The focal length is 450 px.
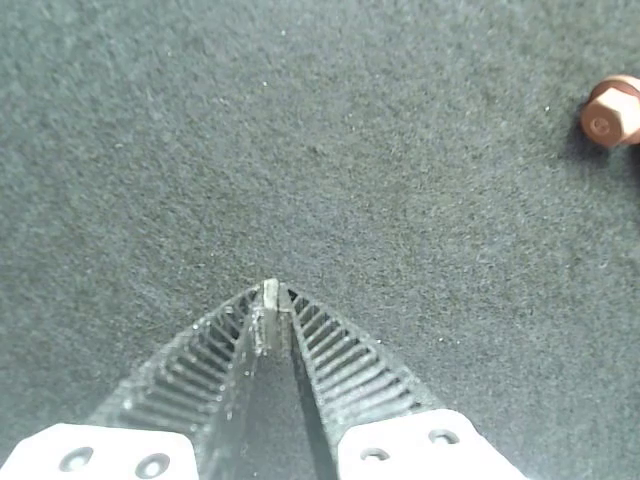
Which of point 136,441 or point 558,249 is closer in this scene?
point 136,441

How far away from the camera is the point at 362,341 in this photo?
0.10 m

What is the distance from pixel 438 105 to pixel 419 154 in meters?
0.01

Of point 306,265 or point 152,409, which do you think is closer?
point 152,409

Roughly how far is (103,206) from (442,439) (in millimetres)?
94

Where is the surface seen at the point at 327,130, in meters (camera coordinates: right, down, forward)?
(0.004, -0.028, 0.120)

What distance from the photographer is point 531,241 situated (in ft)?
0.42

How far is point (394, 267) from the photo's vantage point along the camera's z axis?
0.12 metres

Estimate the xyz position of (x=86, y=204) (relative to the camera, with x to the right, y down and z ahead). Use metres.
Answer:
(-0.057, -0.008, 0.115)

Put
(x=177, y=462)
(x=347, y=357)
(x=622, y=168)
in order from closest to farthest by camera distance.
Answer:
(x=177, y=462) → (x=347, y=357) → (x=622, y=168)

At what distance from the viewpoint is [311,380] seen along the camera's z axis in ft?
0.29

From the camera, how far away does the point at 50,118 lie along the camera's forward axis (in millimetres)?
114

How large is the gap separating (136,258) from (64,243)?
1.8 cm

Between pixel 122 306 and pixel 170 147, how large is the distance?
0.04 meters

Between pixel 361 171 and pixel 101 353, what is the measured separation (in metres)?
0.08

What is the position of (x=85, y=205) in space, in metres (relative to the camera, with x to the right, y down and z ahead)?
(-0.057, -0.007, 0.115)

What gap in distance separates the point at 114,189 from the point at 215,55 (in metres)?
0.04

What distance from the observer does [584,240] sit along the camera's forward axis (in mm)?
129

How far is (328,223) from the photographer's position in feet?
0.40

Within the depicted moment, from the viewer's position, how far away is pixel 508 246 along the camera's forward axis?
0.416 feet

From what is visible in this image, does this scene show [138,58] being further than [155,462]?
Yes

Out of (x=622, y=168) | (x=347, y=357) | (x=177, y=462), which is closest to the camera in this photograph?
(x=177, y=462)

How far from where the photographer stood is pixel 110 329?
0.383 ft
